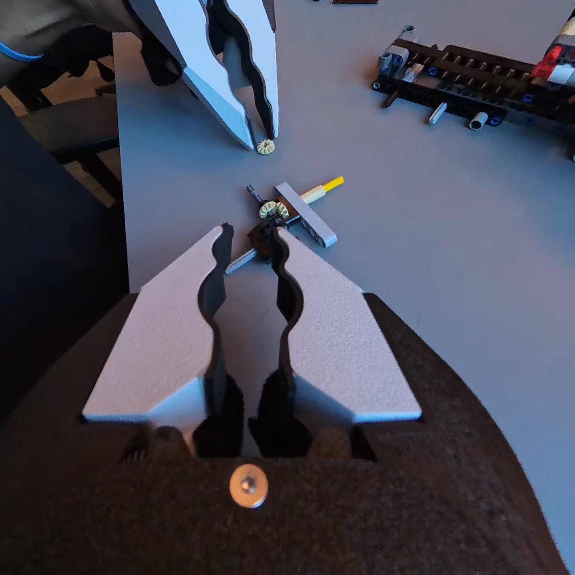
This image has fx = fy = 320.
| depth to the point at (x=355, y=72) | 24.5 cm |
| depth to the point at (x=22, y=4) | 20.7 cm |
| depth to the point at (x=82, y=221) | 22.0 cm |
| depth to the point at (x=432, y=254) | 18.4 cm |
